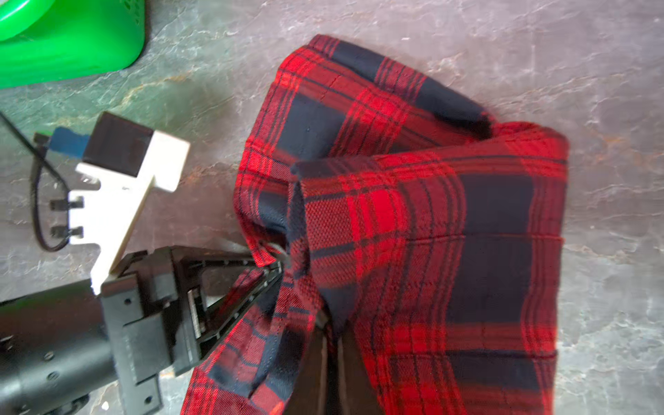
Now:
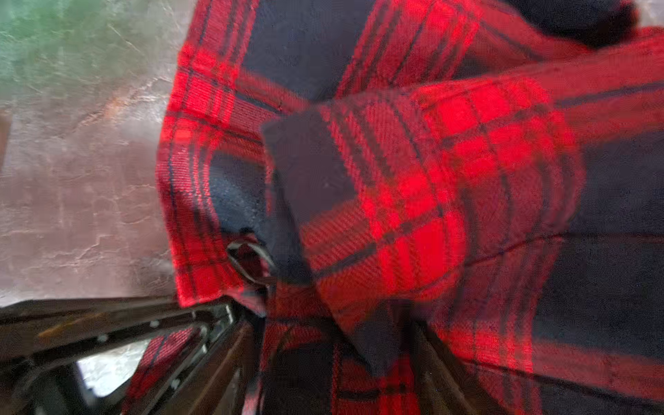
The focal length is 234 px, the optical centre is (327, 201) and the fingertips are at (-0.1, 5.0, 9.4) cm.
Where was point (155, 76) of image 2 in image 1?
[217, 160]
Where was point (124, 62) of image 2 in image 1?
[200, 151]
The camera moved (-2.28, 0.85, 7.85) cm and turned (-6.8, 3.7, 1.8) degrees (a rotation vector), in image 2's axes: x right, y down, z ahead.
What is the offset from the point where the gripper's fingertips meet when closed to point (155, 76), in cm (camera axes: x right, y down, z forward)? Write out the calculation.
Same point in image 1: (217, 160)
Lens distortion: small
With the camera's turn undone = (217, 160) rotated by (6.8, -3.7, -1.8) degrees = (193, 133)
Parallax in y = 133 - 76 = 57 px
Pixels from centre = 133 - 201 = -68 px
Depth = (focal length × move down - pixels from centre × move ahead) / parallax = (234 × 0.85 - (-68) × 7.85) / 57 = (198.9 - (-533.8)) / 57 = 732.7 / 57 = 12.9 cm
Right of the camera ≈ -9.5 cm
Down from the camera ≈ -6.5 cm
Offset = (right, down, depth) - fingertips = (-9.5, -6.5, 12.9) - (-0.1, 5.0, 9.4) = (-9.4, -11.5, 3.5) cm
Is that point where the fingertips would close? no
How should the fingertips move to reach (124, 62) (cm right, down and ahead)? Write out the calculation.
Same point in image 1: (200, 151)
Lens distortion: small
With the camera's turn undone = (200, 151) rotated by (6.8, -3.7, -1.8) degrees = (173, 123)
Parallax in y = 123 - 62 = 61 px
Pixels from centre = 123 - 201 = -78 px
Depth = (focal length × move down - pixels from centre × move ahead) / parallax = (234 × 0.85 - (-78) × 7.85) / 61 = (198.9 - (-612.3)) / 61 = 811.2 / 61 = 13.3 cm
Right of the camera ≈ -11.6 cm
Down from the camera ≈ -7.5 cm
Offset = (right, down, depth) - fingertips = (-11.6, -7.5, 13.3) - (-0.1, 5.0, 9.4) = (-11.5, -12.5, 3.9) cm
Is that point where the fingertips would close? no
